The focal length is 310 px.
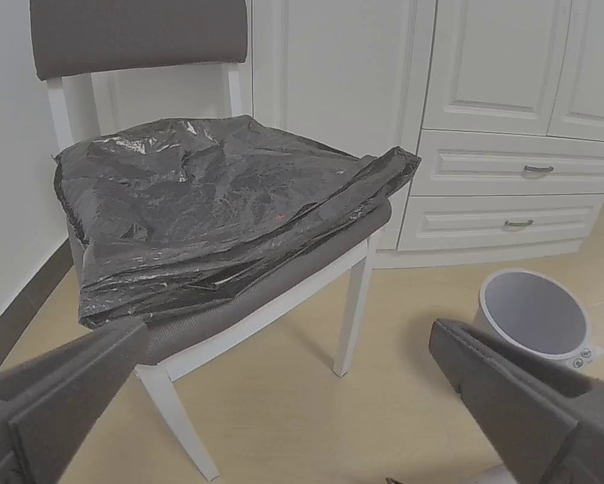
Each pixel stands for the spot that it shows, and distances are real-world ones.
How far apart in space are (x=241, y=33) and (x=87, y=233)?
485mm

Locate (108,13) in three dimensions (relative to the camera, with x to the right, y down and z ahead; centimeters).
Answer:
(-29.8, -33.2, 33.8)

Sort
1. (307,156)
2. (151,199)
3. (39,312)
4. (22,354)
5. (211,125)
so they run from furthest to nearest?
(39,312)
(22,354)
(211,125)
(307,156)
(151,199)

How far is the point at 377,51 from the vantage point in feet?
1.900

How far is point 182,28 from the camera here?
1.408 feet

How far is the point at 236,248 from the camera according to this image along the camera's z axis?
248 mm

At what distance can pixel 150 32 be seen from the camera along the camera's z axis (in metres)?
0.397

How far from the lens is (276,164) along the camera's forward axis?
0.435 meters

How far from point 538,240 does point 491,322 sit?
0.658m

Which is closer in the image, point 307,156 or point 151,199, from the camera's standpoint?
point 151,199

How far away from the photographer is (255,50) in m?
0.571

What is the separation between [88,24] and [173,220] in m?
0.338

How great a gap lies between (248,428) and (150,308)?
49.2 centimetres

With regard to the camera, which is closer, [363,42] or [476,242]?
[363,42]

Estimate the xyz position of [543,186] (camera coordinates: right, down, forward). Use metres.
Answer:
(0.738, -0.134, 0.805)

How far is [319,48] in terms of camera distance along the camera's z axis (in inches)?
22.54

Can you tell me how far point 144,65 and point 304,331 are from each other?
26.55 inches

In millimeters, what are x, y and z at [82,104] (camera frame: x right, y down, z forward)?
(-547, -314, 615)

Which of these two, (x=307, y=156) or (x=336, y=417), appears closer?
(x=307, y=156)

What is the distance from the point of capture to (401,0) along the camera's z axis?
51.0 centimetres

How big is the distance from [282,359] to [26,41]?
1044mm

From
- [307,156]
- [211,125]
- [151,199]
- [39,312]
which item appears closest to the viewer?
[151,199]

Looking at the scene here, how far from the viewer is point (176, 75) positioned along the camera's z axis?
0.591 meters
